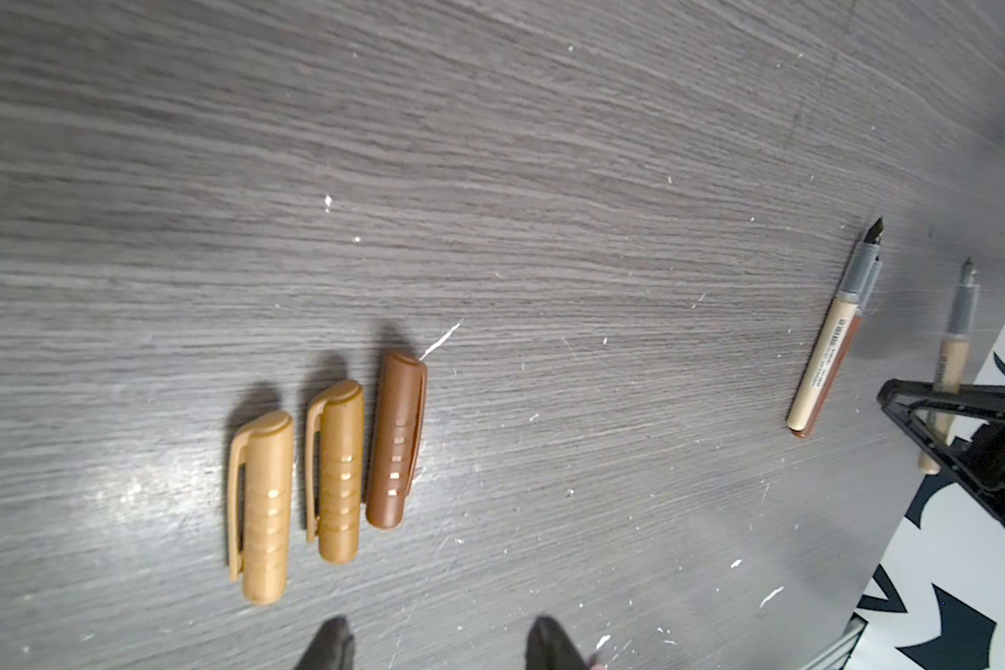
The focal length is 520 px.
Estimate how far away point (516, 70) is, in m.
0.153
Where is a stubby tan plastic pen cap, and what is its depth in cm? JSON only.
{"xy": [259, 471], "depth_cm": 14.4}
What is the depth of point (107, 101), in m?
0.108
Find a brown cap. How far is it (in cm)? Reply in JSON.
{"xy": [336, 409], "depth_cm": 15.0}
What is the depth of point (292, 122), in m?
0.127
